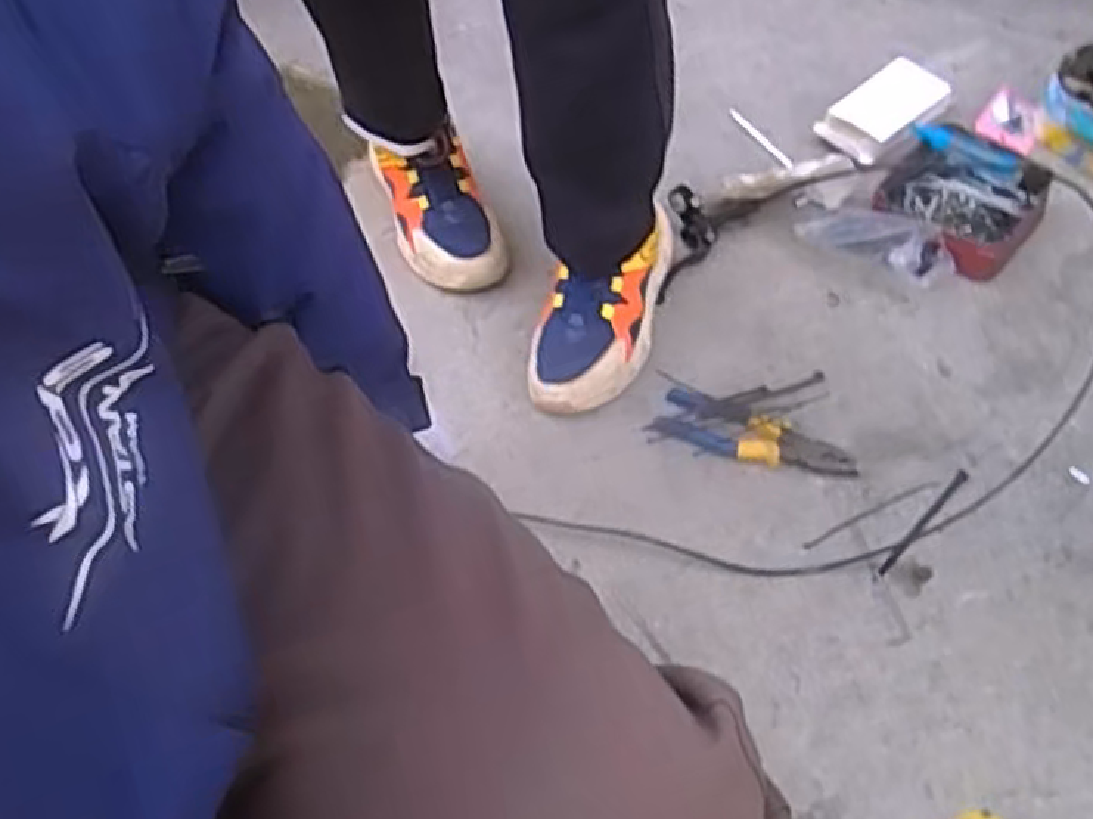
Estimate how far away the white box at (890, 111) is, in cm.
123.6
